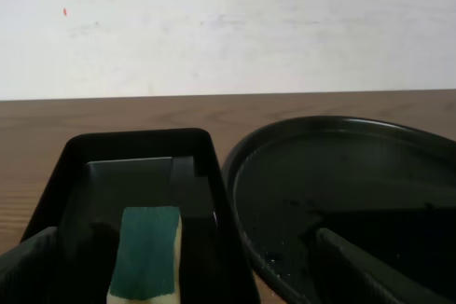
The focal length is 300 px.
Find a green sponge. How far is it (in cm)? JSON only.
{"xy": [145, 280], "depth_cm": 23.6}
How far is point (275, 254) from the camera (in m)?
0.285
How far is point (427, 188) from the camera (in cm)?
36.1
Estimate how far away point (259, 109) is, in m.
0.559
